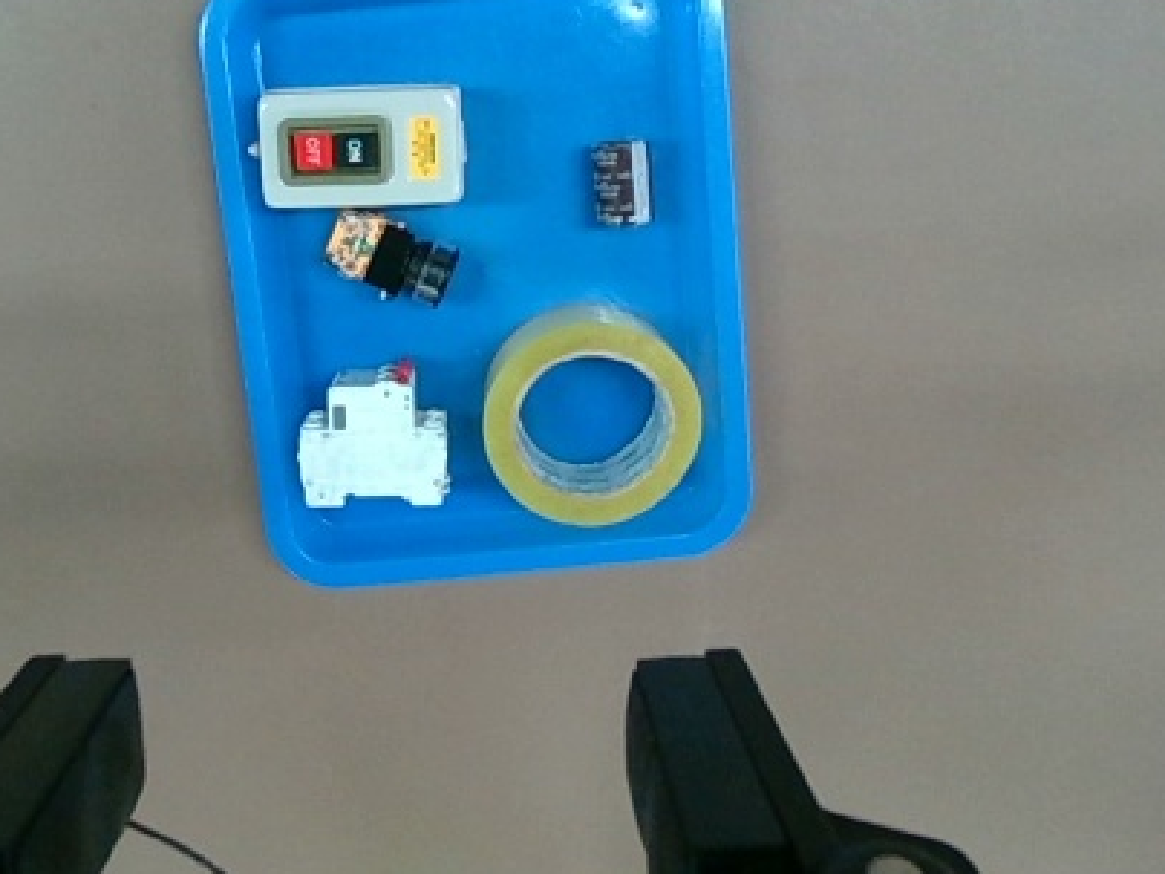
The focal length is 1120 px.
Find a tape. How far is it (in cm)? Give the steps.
Location: (615, 488)
Edge pixels: (508, 338), (665, 495)
Apparent size = √((665 - 508)² + (495 - 338)²) = 222 px
True size ≈ 11.6 cm
Distance = focal length · true size / apparent size = 1120 · 11.6 / 222 = 58.5 cm
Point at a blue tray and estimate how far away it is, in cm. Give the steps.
Location: (578, 41)
Edge pixels: (234, 285), (736, 233)
Apparent size = √((736 - 234)² + (285 - 233)²) = 505 px
True size ≈ 26.0 cm
Distance = focal length · true size / apparent size = 1120 · 26.0 / 505 = 57.7 cm
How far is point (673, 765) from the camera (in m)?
0.160
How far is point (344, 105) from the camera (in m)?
0.541
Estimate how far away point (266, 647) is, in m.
0.651
